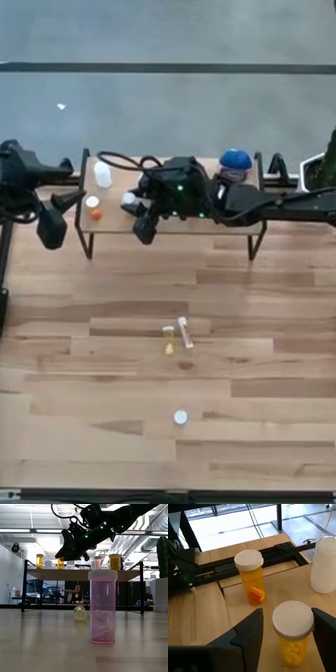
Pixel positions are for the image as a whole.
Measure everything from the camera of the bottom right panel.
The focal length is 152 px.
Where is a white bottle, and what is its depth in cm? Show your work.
Pixel: (327, 563)
Endpoints: (321, 593), (333, 535)
Size in the image = sqrt((333 - 321)^2 + (593 - 535)^2) = 59 px
Real size ≈ 6.8 cm
Depth = focal length * real size / size in the image = 152 * 6.8 / 59 = 17.5 cm
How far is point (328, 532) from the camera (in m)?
2.405
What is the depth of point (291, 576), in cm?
21.1
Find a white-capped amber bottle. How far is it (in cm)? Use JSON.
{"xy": [293, 632], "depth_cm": 8.8}
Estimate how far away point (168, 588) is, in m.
0.391
